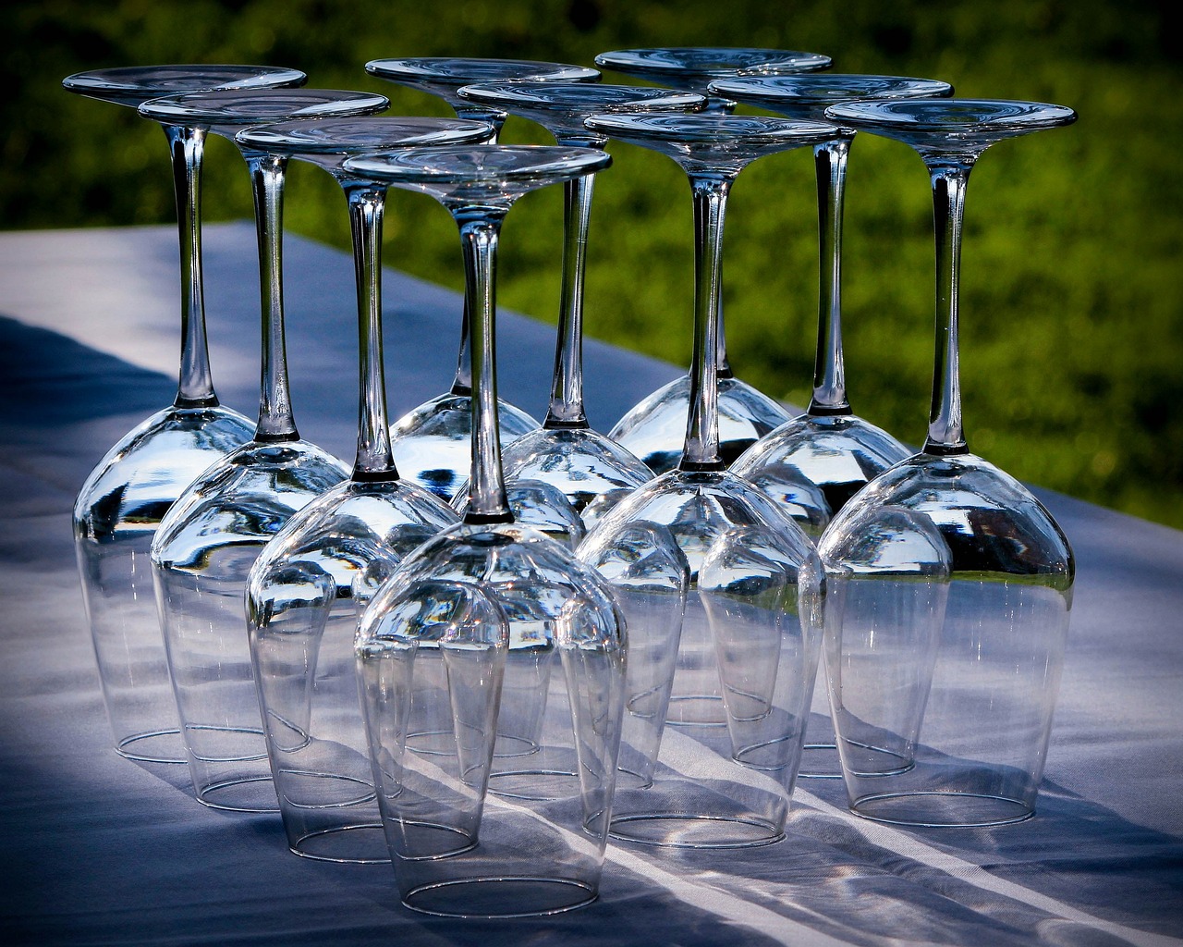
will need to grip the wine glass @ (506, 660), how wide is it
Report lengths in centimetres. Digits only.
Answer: 7.6
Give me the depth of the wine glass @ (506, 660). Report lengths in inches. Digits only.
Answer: 34.3
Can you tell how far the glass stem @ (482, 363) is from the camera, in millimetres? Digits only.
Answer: 855
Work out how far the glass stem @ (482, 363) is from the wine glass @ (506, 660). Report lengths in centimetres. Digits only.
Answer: 8.7
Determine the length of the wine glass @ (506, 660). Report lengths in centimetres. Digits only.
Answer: 22.0
